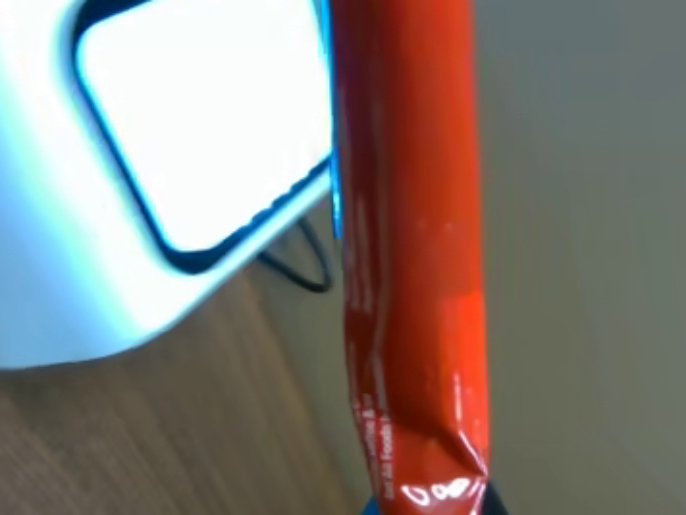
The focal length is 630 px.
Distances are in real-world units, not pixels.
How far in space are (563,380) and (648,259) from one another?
91 millimetres

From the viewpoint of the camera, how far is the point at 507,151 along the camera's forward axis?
26.2 centimetres

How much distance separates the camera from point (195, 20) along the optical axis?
0.526 ft

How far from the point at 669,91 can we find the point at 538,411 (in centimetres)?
19.7

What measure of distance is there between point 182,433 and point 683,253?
23.4 cm

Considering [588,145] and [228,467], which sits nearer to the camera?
[588,145]

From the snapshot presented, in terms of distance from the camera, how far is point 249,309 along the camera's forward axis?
32.8cm

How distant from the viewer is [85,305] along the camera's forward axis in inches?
6.09

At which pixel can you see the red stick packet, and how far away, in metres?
(401, 220), 0.058 metres

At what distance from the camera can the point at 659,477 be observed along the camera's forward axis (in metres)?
0.355

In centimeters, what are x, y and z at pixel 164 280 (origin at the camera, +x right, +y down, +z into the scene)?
(-4.4, 0.6, 16.6)

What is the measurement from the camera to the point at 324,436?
41.2 cm

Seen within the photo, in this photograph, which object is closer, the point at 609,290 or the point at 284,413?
the point at 609,290

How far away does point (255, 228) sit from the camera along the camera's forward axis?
19.0 cm

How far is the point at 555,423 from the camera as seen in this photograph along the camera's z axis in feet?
1.150

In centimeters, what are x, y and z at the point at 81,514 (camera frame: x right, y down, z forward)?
(-8.7, 8.6, 22.1)

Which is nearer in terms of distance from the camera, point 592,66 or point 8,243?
point 8,243

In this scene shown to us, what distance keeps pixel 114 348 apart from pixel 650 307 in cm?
23.9
